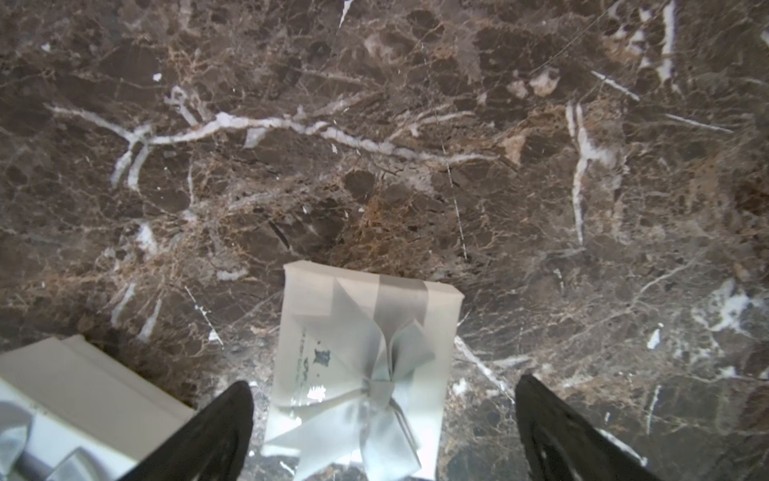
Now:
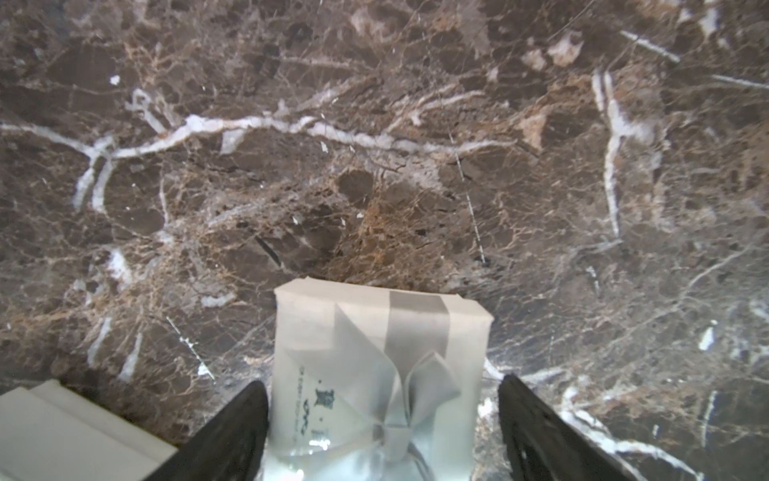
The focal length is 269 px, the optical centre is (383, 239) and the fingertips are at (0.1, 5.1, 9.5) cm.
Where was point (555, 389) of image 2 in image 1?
[522, 374]
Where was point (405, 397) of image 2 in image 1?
[389, 356]
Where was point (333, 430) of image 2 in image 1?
[328, 384]
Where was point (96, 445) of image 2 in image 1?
[117, 392]
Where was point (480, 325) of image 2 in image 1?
[453, 300]
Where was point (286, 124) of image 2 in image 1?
[303, 126]
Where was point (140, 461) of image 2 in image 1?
[155, 410]
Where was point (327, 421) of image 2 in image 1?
[323, 377]
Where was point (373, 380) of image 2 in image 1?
[363, 342]
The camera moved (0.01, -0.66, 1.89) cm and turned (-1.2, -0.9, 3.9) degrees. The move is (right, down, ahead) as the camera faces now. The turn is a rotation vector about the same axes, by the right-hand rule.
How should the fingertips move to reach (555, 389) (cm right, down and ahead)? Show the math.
Match in image 1: (522, 374)
Lens distortion: small
Without the rotation = (522, 374) rotated by (1.2, 0.9, -3.9) degrees = (535, 358)
Shift in y = 358 - 389 = -31 px
Pixels from centre = 358 - 239 = 119 px
Depth = (focal length * move down - pixels from centre * move ahead) / shift = (269 * (-0.66) - 119 * 1.89) / (-31) = (-177.54 - 224.91) / (-31) = -402.45 / (-31) = 13.0 cm
Right of the camera ≈ 8.3 cm
Down from the camera ≈ 6.8 cm
Offset = (right, down, depth) - fingertips = (8.3, 6.8, 13.0) - (0.1, 5.1, 9.5) = (8.2, 1.7, 3.5) cm
If I closed now, would that point be between the fingertips? no
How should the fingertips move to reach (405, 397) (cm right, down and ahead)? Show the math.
Match in image 1: (389, 356)
Lens distortion: small
Without the rotation = (389, 356) rotated by (1.2, 0.9, -3.9) degrees = (401, 349)
Shift in y = 349 - 397 = -48 px
Pixels from centre = 349 - 239 = 110 px
Depth = (focal length * move down - pixels from centre * move ahead) / shift = (269 * (-0.66) - 110 * 1.89) / (-48) = (-177.54 - 207.9) / (-48) = -385.44 / (-48) = 8.0 cm
Right of the camera ≈ 0.7 cm
Down from the camera ≈ 4.4 cm
Offset = (right, down, depth) - fingertips = (0.7, 4.4, 8.0) - (0.1, 5.1, 9.5) = (0.6, -0.7, -1.5) cm
If I closed now, would that point be between the fingertips? maybe
